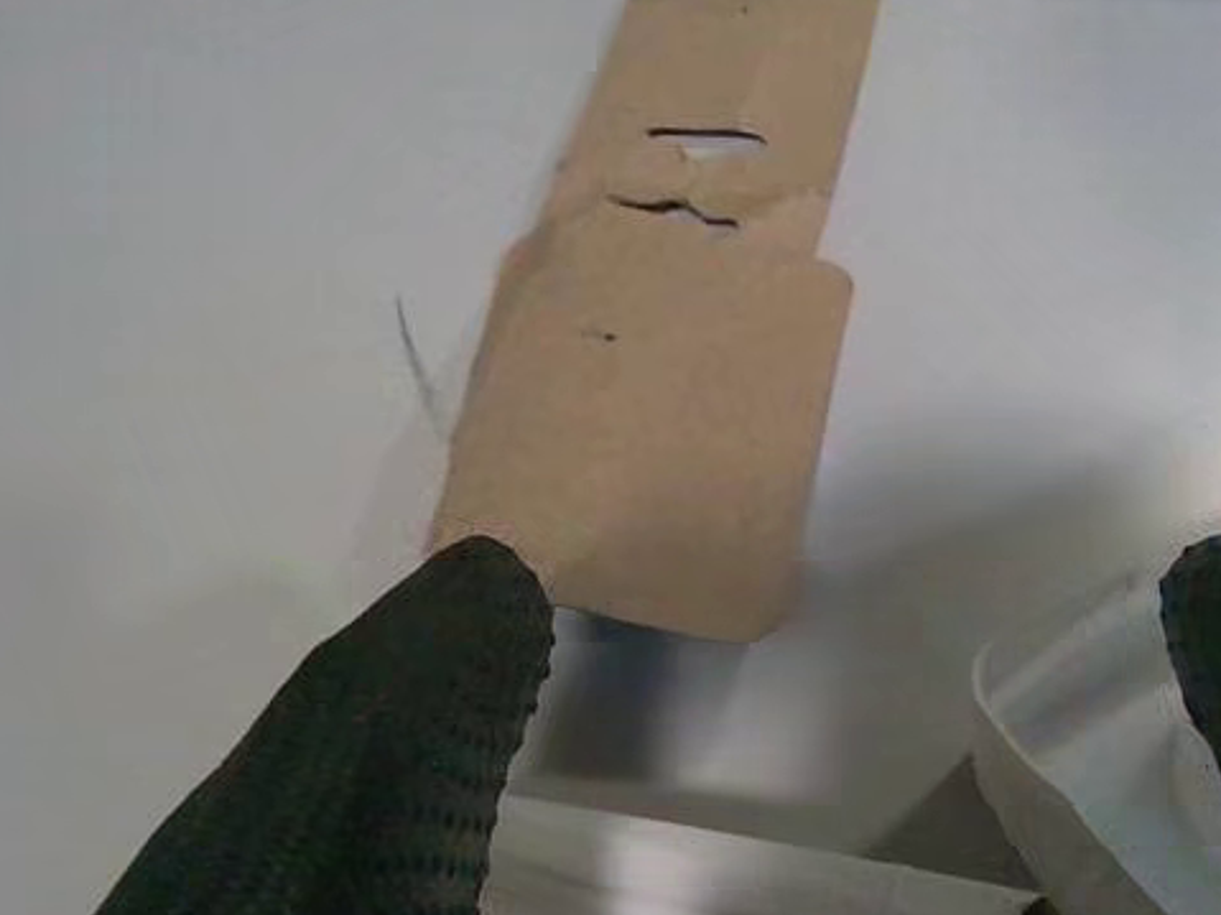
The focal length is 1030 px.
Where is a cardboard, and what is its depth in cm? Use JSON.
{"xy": [638, 437], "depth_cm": 16.5}
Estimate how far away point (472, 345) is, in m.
0.181
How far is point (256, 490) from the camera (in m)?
0.170
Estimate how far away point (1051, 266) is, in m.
0.175
